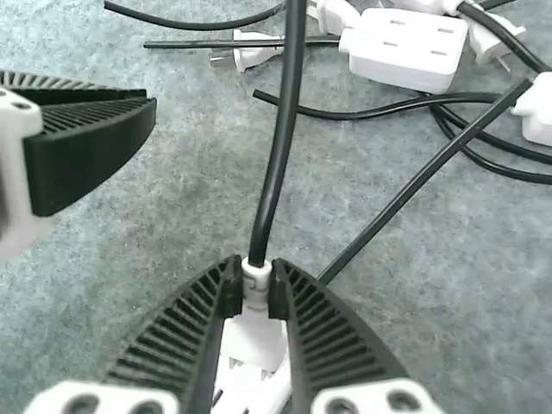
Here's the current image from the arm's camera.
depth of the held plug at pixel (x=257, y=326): 13.2 centimetres
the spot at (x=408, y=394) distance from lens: 7.6 centimetres
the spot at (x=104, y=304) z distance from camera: 19.0 centimetres
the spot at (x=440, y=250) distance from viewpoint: 17.3 centimetres
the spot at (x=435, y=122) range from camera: 19.9 centimetres
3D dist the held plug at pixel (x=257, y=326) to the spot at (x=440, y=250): 9.1 centimetres
